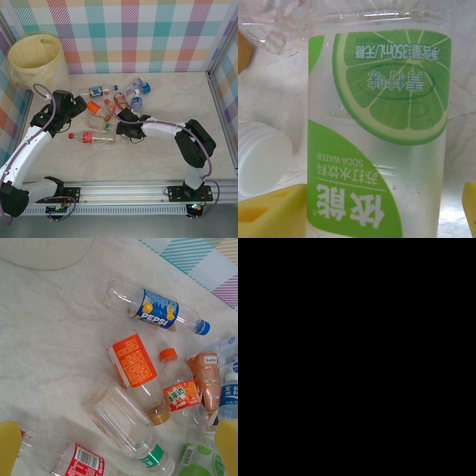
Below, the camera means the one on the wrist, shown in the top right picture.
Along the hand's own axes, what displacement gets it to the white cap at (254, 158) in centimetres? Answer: Left: 6.7 centimeters; up: 1.1 centimeters; forward: 1.1 centimeters.
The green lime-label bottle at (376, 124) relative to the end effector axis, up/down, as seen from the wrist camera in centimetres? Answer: Up: 4.3 centimeters.
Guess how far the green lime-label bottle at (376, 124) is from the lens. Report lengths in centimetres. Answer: About 6.4 centimeters.
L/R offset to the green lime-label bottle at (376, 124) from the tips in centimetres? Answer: Left: 0.4 centimeters.
